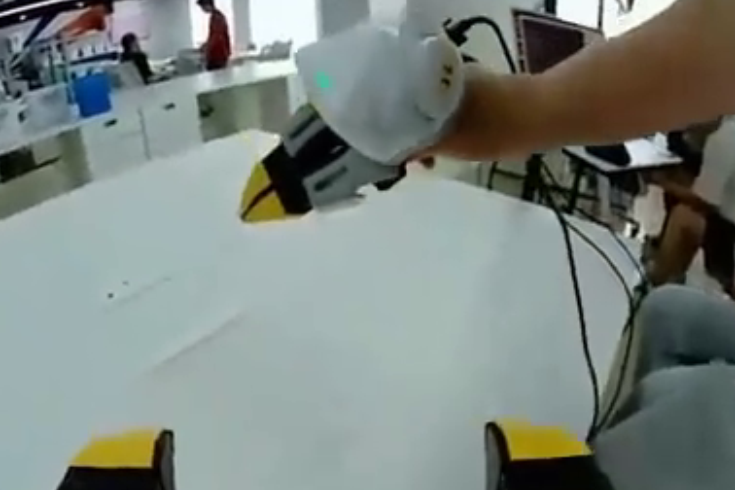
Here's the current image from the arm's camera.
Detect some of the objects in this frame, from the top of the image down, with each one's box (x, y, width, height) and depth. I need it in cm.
- black computer monitor: [511, 10, 90, 64]; 73.2 cm
- white chair: [175, 49, 29, 27]; 426.2 cm
- white chair: [111, 60, 33, 29]; 352.7 cm
- blue box: [72, 72, 41, 47]; 212.2 cm
- white cabinet: [140, 93, 62, 65]; 245.7 cm
- white cabinet: [80, 111, 66, 68]; 223.0 cm
- white desk: [562, 136, 119, 82]; 65.0 cm

